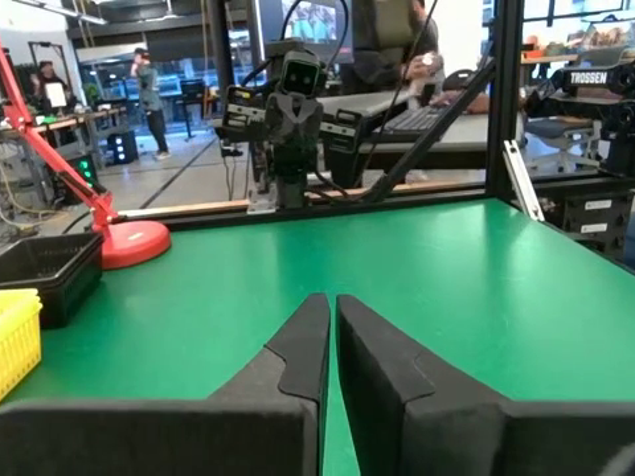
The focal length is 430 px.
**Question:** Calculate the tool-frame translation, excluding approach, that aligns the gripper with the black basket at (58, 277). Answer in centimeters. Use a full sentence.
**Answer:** Aligning the claw with the black basket at (58, 277) in the gripper frame takes 25.6 cm left and 13.2 cm down.

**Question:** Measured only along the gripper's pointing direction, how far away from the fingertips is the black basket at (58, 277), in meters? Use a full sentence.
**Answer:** Along the tool axis, the black basket at (58, 277) sits beyond the tool tip by 0.313 m.

